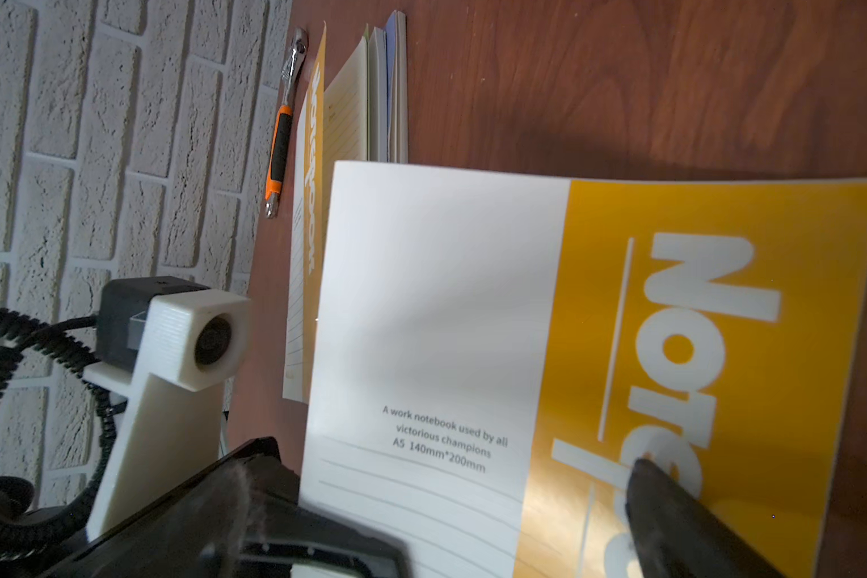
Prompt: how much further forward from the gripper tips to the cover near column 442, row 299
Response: 4.2 centimetres.

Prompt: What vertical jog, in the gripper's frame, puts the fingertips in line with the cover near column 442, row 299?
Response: Up: 2.5 centimetres.

